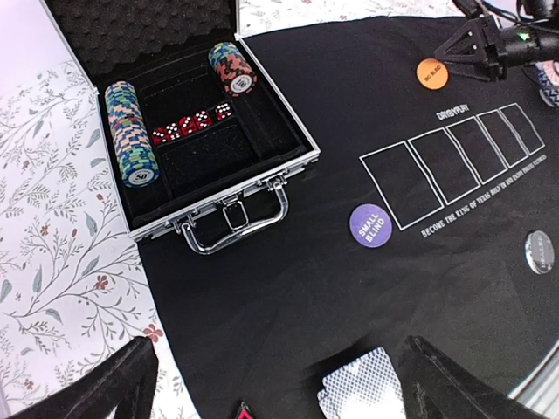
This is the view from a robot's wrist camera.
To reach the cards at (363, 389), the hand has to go right.
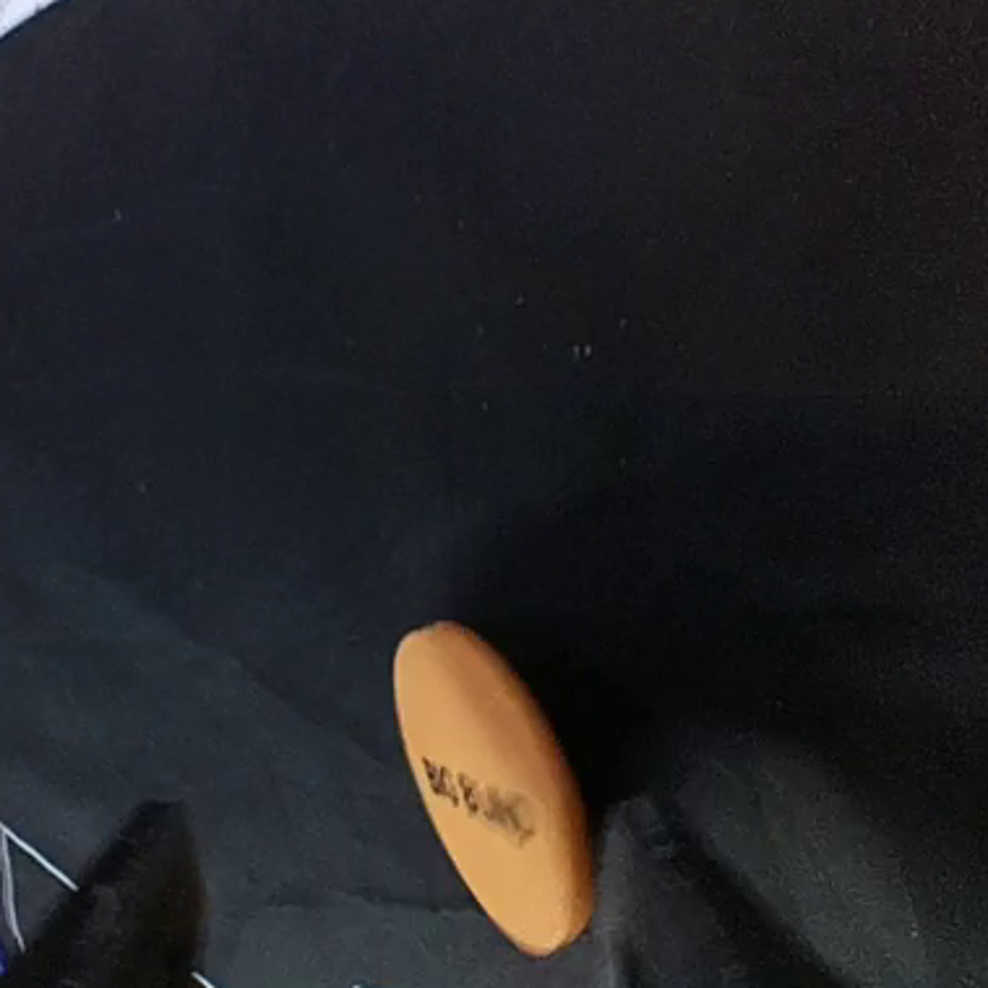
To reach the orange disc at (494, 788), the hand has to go right.
